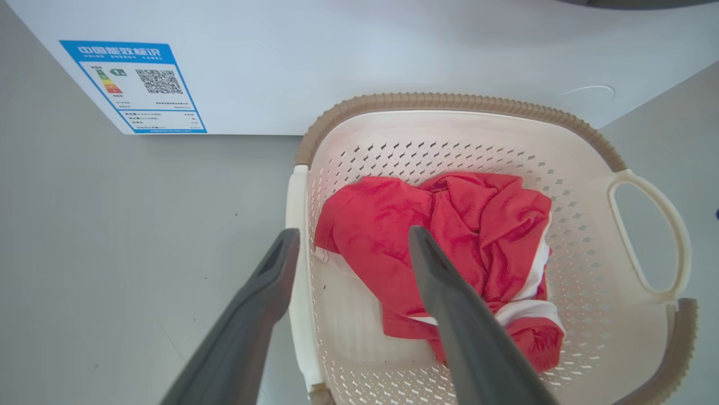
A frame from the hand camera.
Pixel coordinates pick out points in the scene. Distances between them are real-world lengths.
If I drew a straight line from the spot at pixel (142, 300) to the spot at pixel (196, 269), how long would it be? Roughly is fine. 5cm
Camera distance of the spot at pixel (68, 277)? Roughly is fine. 25cm
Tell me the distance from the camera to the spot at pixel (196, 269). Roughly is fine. 28cm
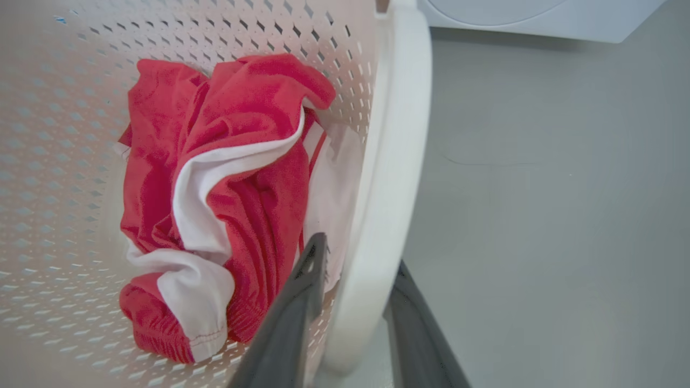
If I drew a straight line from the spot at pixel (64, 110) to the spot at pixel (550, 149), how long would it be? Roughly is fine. 41cm
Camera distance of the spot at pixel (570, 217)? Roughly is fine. 22cm
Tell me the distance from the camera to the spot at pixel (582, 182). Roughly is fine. 22cm
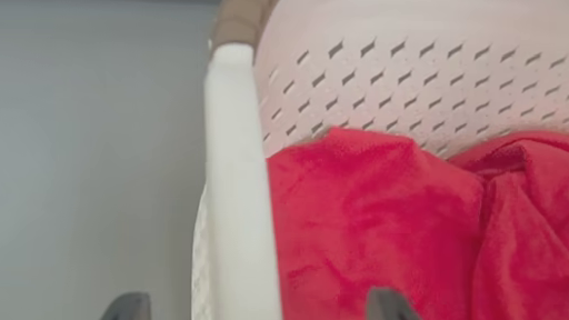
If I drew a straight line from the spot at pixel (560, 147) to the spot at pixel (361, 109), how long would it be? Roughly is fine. 11cm
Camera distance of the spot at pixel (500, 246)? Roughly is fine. 26cm
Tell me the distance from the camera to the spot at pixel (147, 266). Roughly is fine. 27cm
